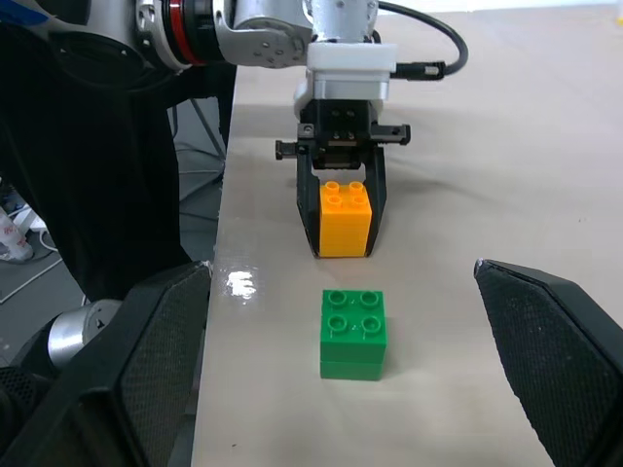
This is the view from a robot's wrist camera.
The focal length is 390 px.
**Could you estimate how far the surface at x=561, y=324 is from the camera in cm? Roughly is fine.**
7 centimeters

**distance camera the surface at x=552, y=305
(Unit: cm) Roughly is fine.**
7 centimeters

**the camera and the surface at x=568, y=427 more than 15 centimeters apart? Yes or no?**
no

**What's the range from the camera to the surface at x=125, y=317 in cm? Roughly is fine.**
7 centimeters

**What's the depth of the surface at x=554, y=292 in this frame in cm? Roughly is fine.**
7 centimeters

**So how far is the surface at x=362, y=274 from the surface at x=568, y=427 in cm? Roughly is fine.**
17 centimeters

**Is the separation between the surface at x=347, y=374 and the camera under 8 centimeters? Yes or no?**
no

